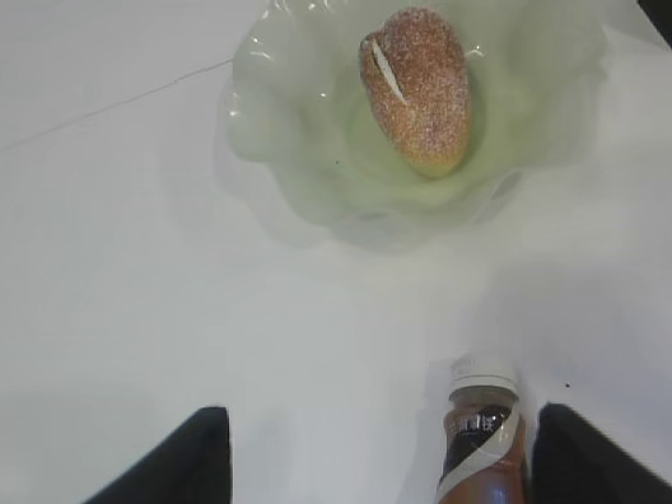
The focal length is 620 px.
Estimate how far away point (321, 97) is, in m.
0.425
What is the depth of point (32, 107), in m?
0.494
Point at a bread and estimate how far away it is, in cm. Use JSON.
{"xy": [411, 60], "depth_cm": 35.0}
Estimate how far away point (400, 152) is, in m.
0.370
